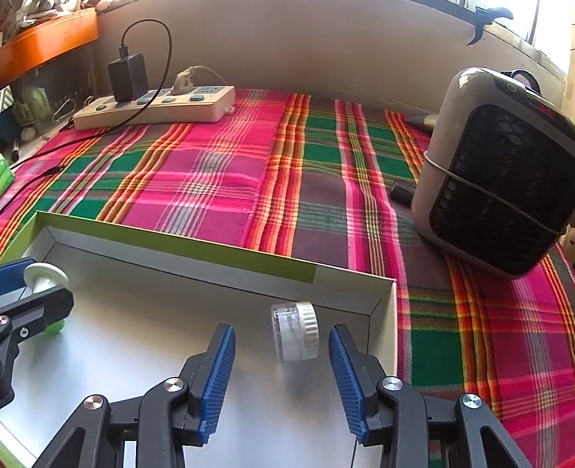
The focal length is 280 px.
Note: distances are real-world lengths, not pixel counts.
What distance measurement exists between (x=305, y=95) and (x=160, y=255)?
34.2 centimetres

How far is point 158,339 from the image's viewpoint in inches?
4.94

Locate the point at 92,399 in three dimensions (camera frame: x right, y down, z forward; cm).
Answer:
(-5.8, 4.8, 5.6)

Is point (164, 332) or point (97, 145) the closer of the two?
point (164, 332)

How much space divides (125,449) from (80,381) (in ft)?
0.149

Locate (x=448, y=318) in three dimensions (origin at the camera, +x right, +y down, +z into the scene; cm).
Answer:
(10.1, 5.0, 14.6)

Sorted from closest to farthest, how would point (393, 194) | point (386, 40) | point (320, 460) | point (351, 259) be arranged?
point (320, 460)
point (351, 259)
point (393, 194)
point (386, 40)

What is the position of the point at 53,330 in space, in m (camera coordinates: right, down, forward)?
(-0.141, 0.053, 0.114)

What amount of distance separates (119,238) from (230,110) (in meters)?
0.243

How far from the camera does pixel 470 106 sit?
117 millimetres

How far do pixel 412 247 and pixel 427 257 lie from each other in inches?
0.52

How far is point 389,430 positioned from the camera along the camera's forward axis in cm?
5.7

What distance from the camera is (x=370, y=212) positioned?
0.673ft

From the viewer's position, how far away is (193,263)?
0.461ft

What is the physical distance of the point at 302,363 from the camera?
0.405 ft

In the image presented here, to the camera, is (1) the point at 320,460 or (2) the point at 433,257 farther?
(2) the point at 433,257

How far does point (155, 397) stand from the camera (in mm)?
63

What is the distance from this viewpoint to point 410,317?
0.482 feet

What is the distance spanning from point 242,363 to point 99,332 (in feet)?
0.281

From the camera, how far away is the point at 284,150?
26.3 cm

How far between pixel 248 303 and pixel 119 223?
0.404ft

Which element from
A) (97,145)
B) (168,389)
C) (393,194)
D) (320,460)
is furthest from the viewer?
(97,145)

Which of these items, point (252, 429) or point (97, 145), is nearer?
point (252, 429)
